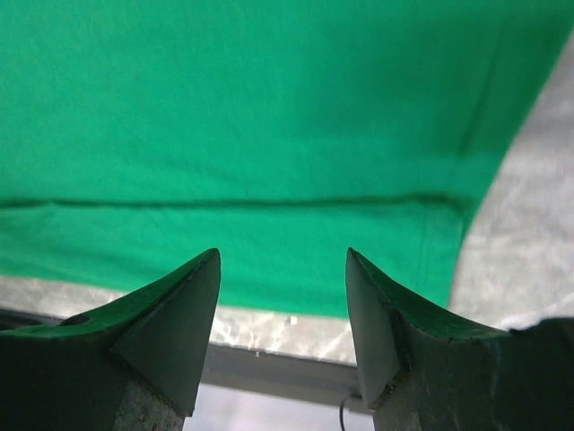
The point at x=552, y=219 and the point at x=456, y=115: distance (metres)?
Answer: It's about 0.086 m.
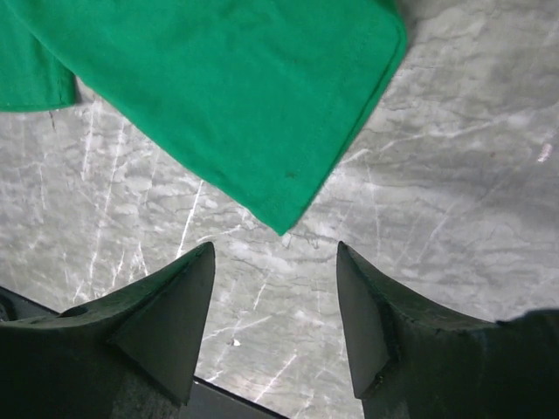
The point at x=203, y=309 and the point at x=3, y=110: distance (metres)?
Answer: It's about 0.296 m.
